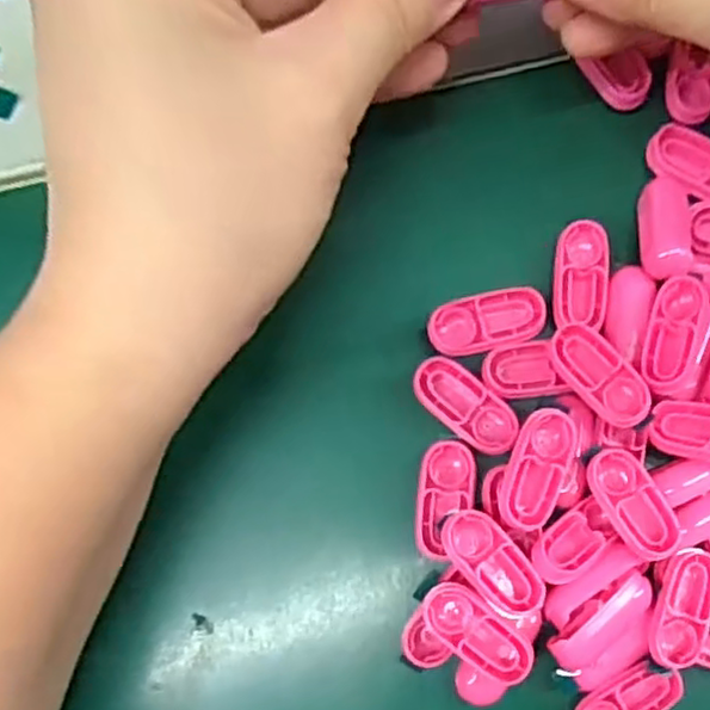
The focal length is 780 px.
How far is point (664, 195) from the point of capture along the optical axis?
0.751ft

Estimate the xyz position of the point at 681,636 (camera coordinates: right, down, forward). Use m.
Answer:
(0.092, 0.079, 0.196)

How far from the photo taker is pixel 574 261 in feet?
0.76

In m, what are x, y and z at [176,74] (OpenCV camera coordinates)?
(-0.029, -0.049, 0.170)

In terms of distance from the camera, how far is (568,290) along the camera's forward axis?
231mm

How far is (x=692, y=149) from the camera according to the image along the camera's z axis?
0.774 ft

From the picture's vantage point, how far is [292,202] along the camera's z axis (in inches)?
7.02

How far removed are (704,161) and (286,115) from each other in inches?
5.23

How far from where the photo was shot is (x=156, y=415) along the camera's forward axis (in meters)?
0.18

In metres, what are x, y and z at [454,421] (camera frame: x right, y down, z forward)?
(0.030, 0.020, 0.225)

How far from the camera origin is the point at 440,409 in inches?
8.92

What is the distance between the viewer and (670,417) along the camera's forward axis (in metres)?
0.21

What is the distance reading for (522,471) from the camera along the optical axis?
0.21 m
